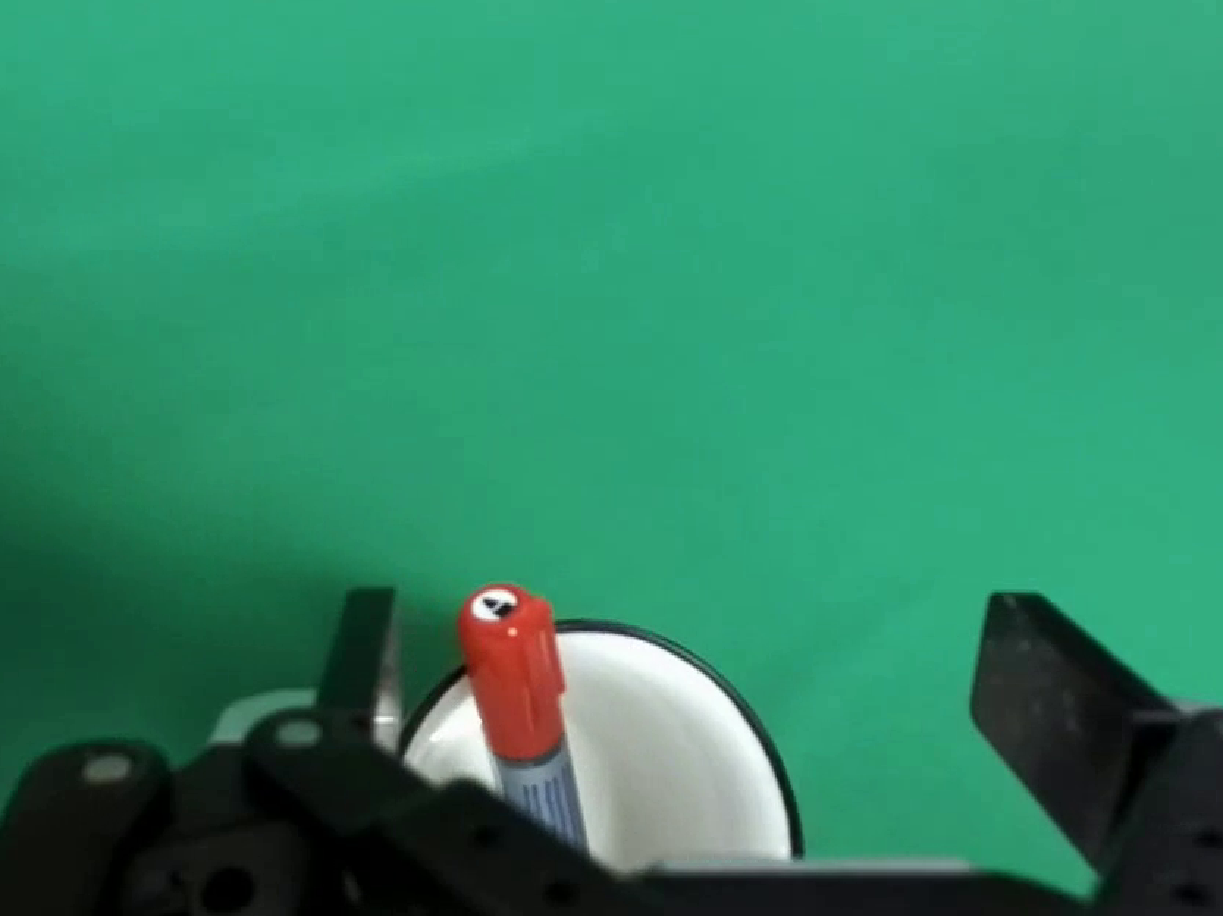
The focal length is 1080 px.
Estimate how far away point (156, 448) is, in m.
0.31
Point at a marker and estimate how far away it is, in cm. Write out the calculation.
Position in the image: (517, 689)
Endpoints: (483, 727), (562, 712)
Apparent span = √((562 - 483)² + (727 - 712)²) = 80 px
Physical span ≈ 1.7 cm
Distance = focal length × physical span / apparent span = 1080 × 1.7 / 80 = 22.9 cm
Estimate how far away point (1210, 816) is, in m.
0.09
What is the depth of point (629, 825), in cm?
24.6
